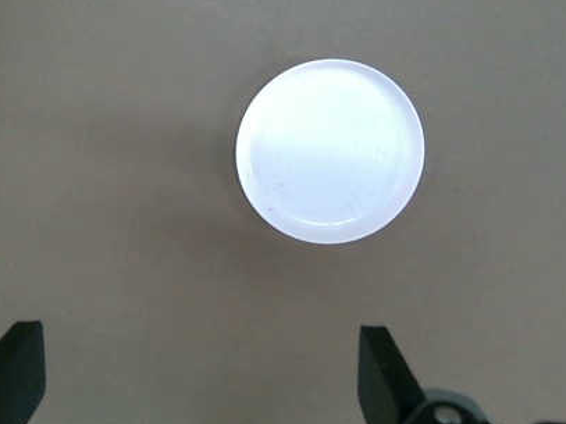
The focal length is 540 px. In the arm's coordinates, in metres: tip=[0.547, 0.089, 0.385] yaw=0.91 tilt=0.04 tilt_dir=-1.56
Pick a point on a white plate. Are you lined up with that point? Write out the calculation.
White plate: at (330, 141)
Where the gripper would land: (239, 150)
Error right in the image ~ 0.090 m
Error up in the image ~ 0.007 m
Image right, in the arm's axes = (cos(yaw), sin(yaw)) = (cos(0.91), sin(0.91)) = (0.614, 0.790)
Image up, in the arm's axes = (-sin(yaw), cos(yaw)) = (-0.790, 0.614)
Move = error right * image right + error up * image up = 0.090 * (0.614, 0.790) + 0.007 * (-0.790, 0.614) = (0.050, 0.075) m
Goal = tip + move = (0.547, 0.089) + (0.050, 0.075) = (0.597, 0.164) m
Distance to move = sqrt(0.050**2 + 0.075**2) = 0.090 m
Lined up (within 0.02 m)? 0.090 >= 0.02, so no
